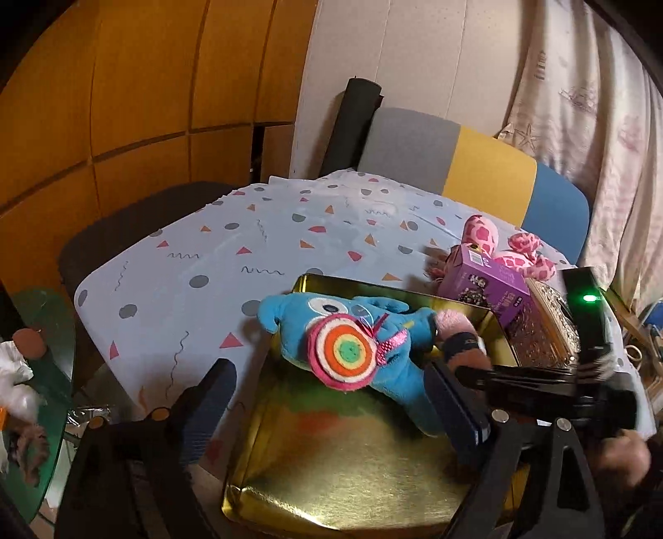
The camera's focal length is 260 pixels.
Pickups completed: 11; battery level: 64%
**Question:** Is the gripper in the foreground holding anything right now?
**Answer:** No, its black jaws are open and nothing is held between them.

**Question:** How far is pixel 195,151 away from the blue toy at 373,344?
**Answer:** 946 mm.

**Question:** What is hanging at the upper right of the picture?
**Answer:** It is a pale curtain with a faint printed pattern.

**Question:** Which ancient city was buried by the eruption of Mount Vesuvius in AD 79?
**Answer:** Pompeii

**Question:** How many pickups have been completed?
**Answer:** 11 pickups have been completed.

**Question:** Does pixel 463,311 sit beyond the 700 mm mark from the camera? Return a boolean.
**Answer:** False

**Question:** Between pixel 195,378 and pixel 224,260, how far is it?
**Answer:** 223 mm.

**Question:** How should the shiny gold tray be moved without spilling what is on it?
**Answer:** Keep it level and lift it slowly with support on both sides.

